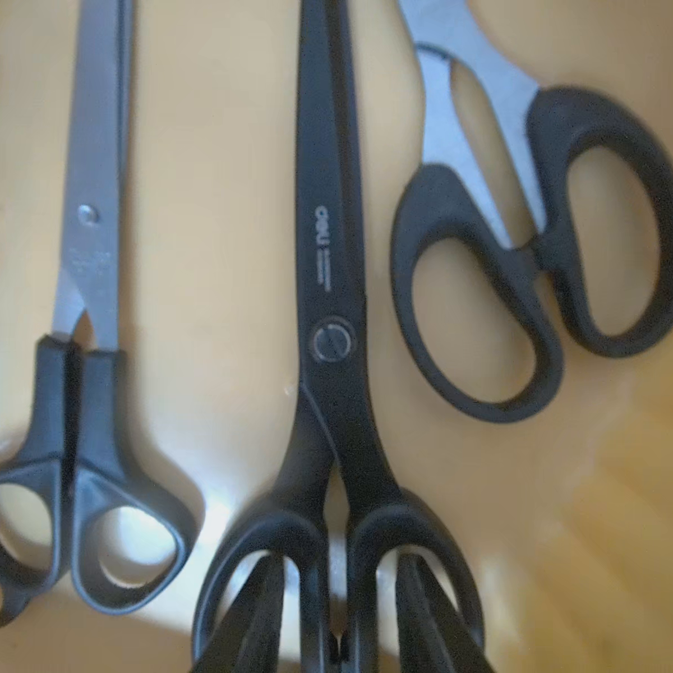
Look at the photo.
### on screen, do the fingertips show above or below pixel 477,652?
In the photo, the fingertips are above pixel 477,652.

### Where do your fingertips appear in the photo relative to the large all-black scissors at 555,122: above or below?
In the photo, the fingertips are below the large all-black scissors at 555,122.

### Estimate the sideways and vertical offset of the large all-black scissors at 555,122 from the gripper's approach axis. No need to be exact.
You'd move 4cm to the right and 9cm up.

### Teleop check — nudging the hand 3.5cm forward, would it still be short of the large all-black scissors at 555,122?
no

